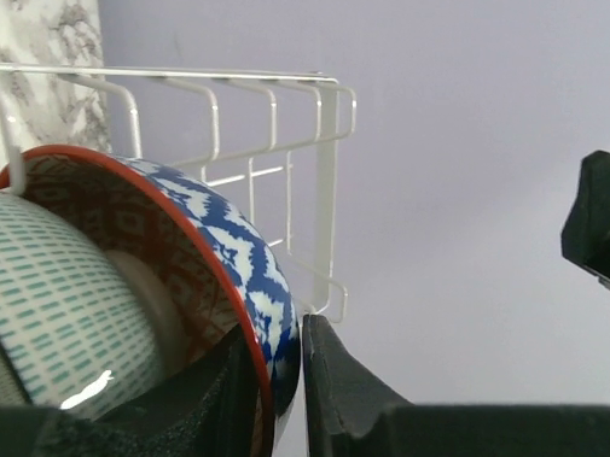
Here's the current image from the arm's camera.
left or right from the jaws to the pale teal bowl seen at (35, 297)	left
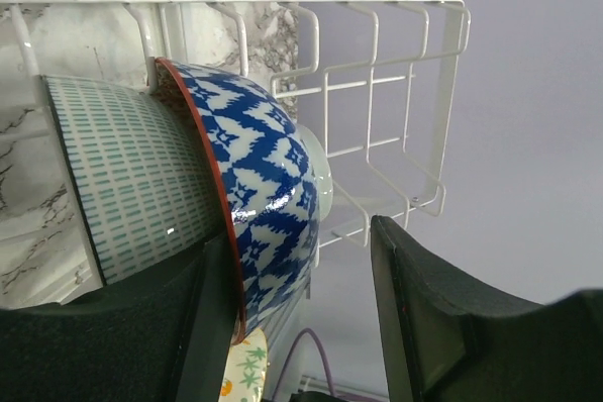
left or right from the jaws to the teal bowl seen at (129, 180)	left
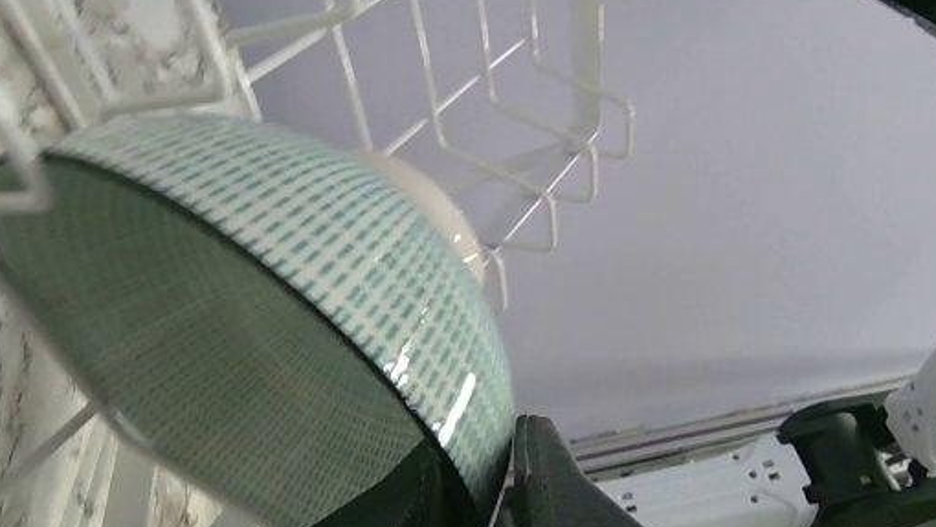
left or right from the jaws to the teal bowl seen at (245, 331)	left
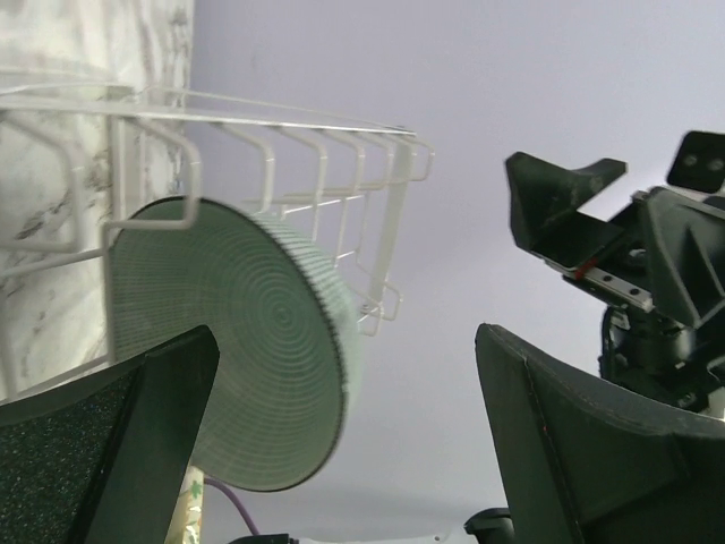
left or right from the jaws to the teal bowl seen at (227, 362)	left
